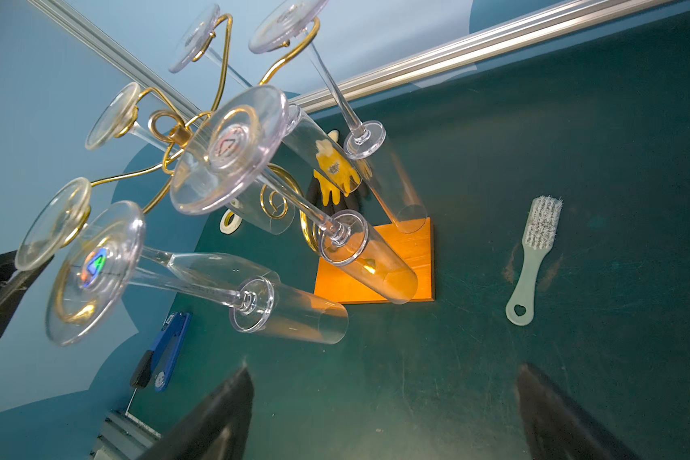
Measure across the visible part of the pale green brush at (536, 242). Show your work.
Physical span ≈ 16.4 cm
Edges: (516, 324), (548, 196)
Span in the image = √((548 − 516)² + (324 − 196)²) = 132 px
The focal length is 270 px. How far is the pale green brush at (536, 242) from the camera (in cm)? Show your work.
Depth = focal length × physical span / span in the image = 270 × 16.4 / 132 = 33.5 cm
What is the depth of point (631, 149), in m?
0.358
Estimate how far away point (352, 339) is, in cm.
43.2
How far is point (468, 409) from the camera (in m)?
0.327
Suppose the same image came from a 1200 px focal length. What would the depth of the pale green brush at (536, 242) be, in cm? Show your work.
Depth = focal length × physical span / span in the image = 1200 × 16.4 / 132 = 149.1 cm
